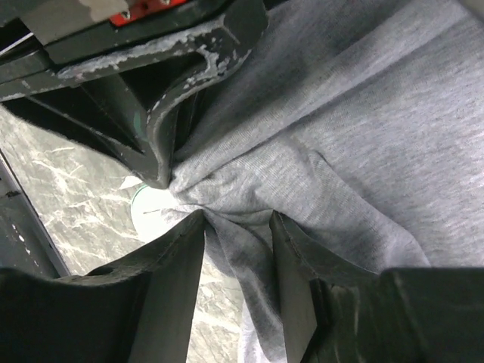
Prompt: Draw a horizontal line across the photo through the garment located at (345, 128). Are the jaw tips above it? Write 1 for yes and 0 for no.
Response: 0

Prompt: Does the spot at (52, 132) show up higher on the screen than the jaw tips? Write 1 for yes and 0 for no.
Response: 1

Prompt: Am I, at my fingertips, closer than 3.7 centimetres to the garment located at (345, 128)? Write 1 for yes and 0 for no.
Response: 0

